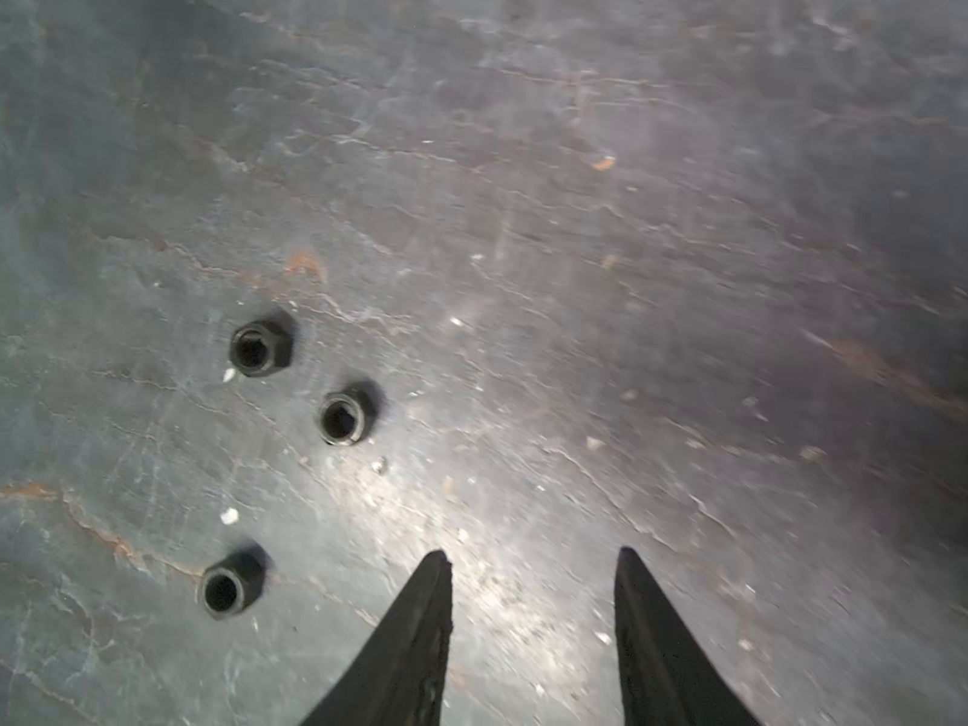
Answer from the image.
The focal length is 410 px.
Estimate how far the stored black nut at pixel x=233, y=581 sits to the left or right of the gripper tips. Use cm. 12.3cm left
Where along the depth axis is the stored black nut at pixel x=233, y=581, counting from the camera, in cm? 17.0cm
